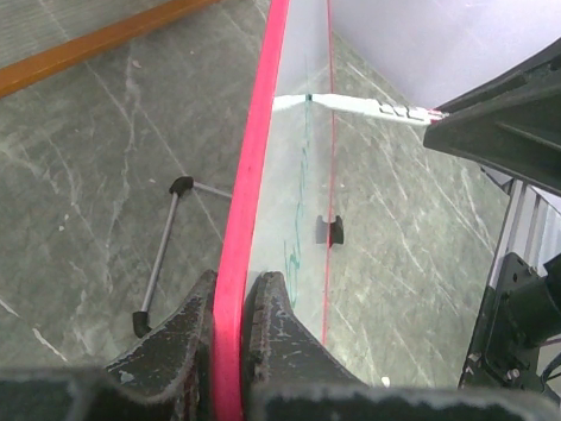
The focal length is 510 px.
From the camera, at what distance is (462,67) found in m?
0.76

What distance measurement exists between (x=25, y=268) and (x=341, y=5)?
62.8 centimetres

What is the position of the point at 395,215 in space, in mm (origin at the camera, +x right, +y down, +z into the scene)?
(131, 6, 595)

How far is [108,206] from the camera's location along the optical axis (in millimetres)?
405

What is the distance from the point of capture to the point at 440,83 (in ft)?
2.59

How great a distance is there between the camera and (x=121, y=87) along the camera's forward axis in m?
0.48

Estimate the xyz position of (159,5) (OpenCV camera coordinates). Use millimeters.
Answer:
(-129, -219, 546)

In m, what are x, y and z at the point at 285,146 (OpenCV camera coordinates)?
(0.002, -0.021, 0.168)

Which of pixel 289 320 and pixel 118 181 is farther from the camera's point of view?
pixel 118 181

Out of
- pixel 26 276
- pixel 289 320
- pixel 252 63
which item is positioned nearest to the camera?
pixel 289 320

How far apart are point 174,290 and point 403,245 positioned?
11.13 inches

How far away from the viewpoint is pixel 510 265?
65.2 centimetres

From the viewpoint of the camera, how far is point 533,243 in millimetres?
722

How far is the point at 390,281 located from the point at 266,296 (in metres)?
0.44

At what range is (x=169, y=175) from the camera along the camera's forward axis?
45.4cm

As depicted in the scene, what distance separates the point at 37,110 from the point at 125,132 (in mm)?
74

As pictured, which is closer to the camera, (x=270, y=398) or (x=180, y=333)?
(x=270, y=398)

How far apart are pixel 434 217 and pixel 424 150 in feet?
0.38

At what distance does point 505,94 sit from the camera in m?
0.25

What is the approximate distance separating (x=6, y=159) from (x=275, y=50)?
303 mm

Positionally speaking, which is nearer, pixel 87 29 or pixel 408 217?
pixel 87 29

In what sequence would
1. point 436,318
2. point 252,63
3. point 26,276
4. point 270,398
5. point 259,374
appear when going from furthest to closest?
point 252,63, point 436,318, point 26,276, point 259,374, point 270,398

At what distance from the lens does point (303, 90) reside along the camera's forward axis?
0.20 m
